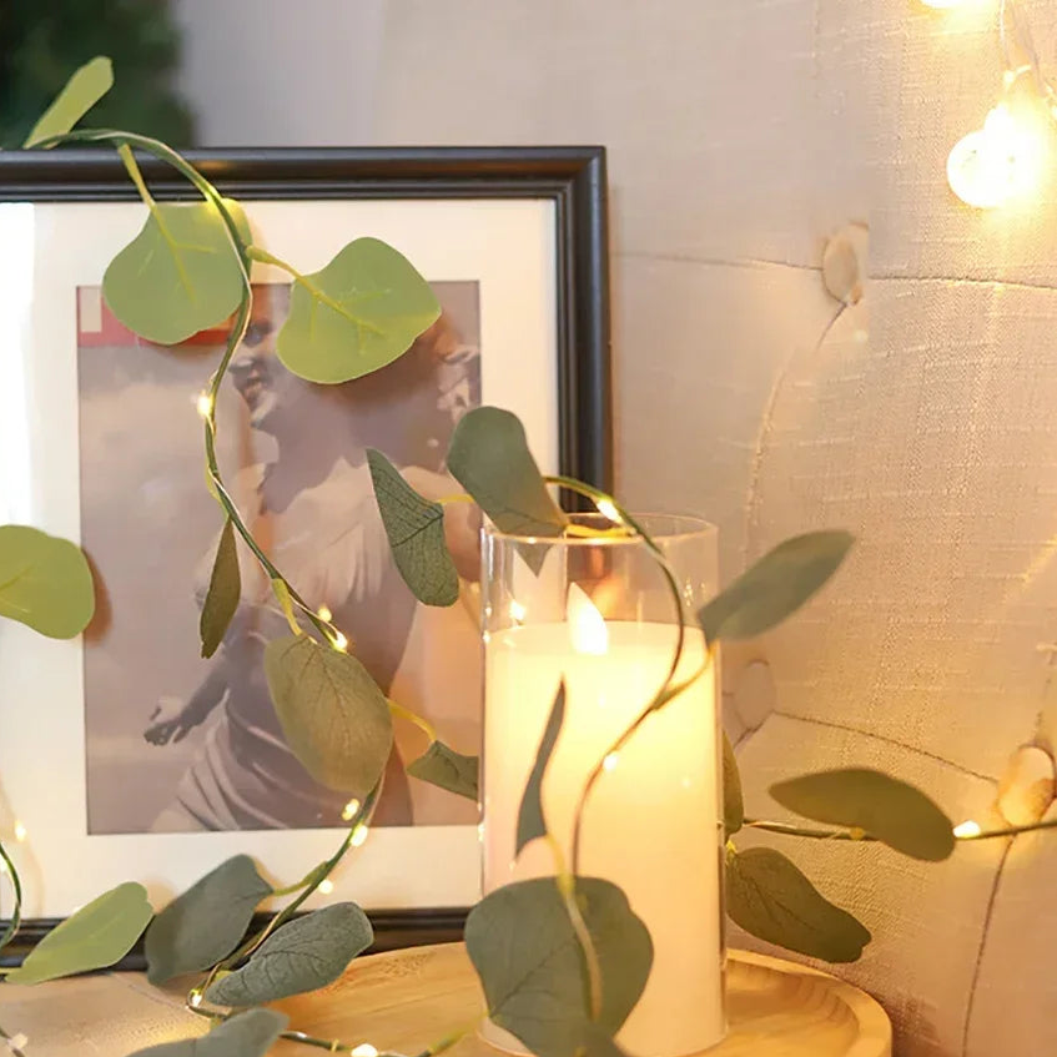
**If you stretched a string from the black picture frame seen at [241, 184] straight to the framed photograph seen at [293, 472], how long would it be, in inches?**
About 4.1 inches apart.

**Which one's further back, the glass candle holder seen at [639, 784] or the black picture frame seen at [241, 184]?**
The black picture frame lies farther out.

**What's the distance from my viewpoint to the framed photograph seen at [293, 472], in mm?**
I'd say 852 millimeters.

